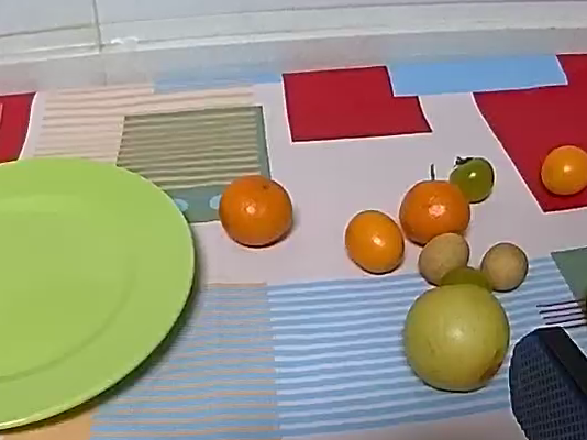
- Is the orange near (254, 208) slimmer than 30 mm? Reply YES or NO.
- NO
- Which way across the photo must the lime green plate near (53, 273) be dragged so that it reaches the orange near (254, 208)? Answer right or left.
- right
